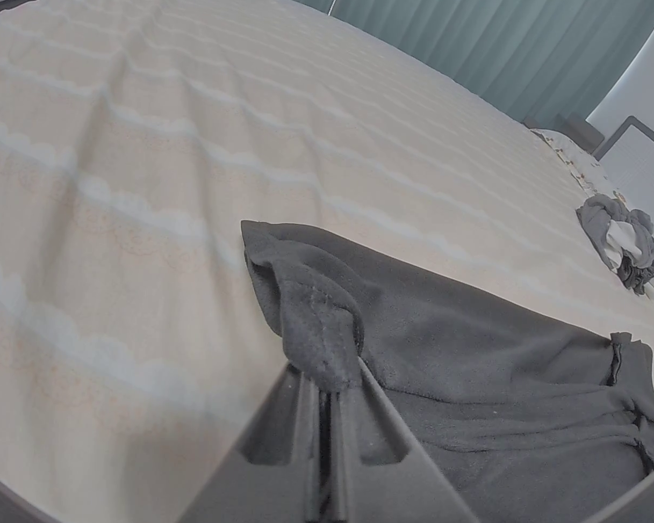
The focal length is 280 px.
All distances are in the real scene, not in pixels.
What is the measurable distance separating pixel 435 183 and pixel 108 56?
376 mm

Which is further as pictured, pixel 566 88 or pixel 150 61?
pixel 566 88

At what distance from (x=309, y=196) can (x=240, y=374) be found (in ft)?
0.41

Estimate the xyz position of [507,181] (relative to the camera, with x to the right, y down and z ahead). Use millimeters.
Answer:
(314, -129, 418)

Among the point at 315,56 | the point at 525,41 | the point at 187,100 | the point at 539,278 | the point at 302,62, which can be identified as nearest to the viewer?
the point at 187,100

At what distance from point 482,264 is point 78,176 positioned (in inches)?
12.31

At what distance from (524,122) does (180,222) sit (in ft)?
6.62

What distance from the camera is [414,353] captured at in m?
0.16

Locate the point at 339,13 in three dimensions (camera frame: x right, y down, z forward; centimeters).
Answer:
(7.3, -128.3, 110.4)

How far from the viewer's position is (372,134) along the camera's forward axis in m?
0.30

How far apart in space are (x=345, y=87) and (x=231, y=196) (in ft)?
0.98

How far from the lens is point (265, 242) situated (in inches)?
5.83

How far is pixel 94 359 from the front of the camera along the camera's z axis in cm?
9.1

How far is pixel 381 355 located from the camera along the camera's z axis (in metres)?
0.15

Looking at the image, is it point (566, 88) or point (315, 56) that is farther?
point (566, 88)

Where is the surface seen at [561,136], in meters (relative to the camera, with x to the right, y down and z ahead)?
(1.164, -0.564, 1.024)

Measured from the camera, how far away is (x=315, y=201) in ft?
0.64

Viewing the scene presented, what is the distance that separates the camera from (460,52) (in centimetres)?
115.3

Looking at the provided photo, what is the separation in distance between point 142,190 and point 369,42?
37.70 inches

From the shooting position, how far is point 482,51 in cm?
111.9

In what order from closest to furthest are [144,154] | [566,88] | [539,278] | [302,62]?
[144,154] < [539,278] < [302,62] < [566,88]

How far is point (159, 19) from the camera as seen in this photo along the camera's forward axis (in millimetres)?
278

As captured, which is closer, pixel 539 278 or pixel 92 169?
pixel 92 169
